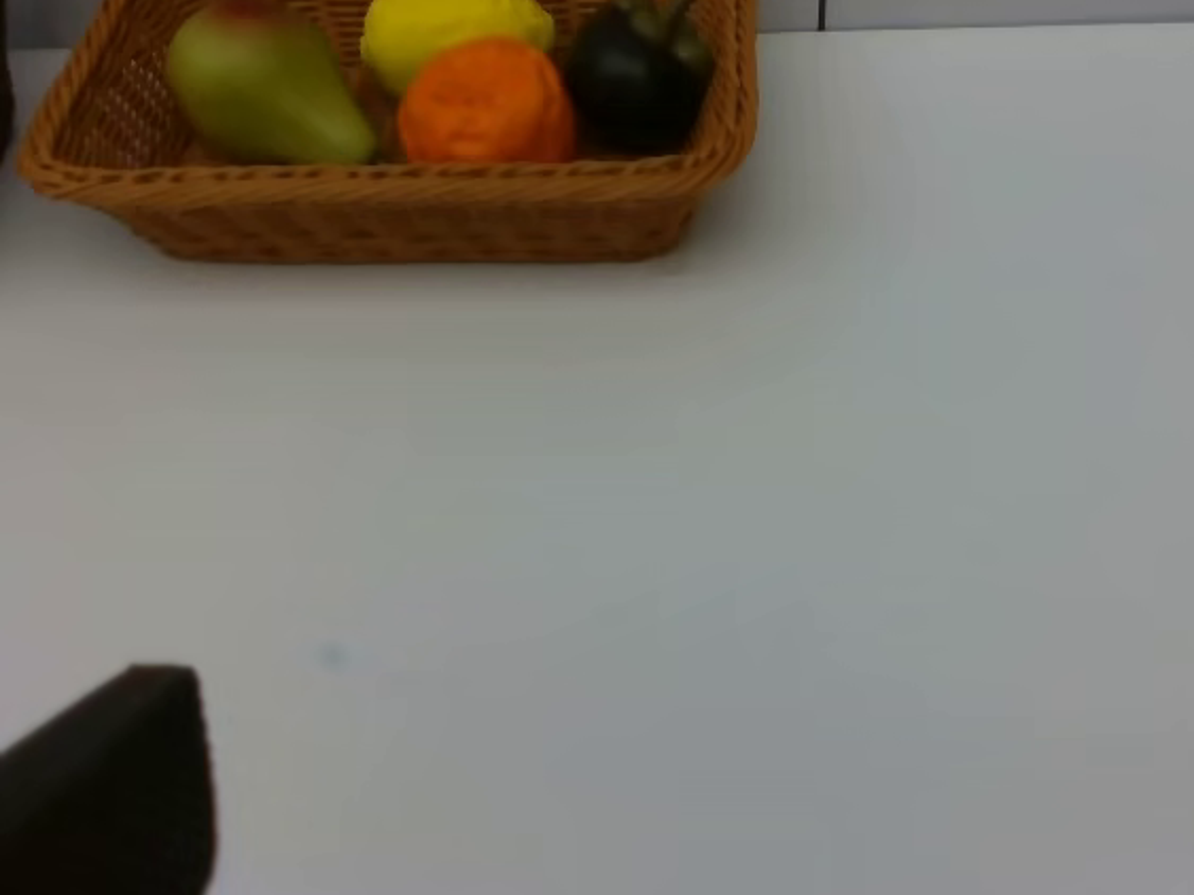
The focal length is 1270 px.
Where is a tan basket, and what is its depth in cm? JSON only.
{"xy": [111, 143], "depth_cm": 55.3}
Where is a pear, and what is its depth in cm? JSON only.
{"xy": [251, 73], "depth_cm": 54.2}
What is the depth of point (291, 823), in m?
0.382
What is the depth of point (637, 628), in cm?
42.3
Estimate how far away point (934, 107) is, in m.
0.617
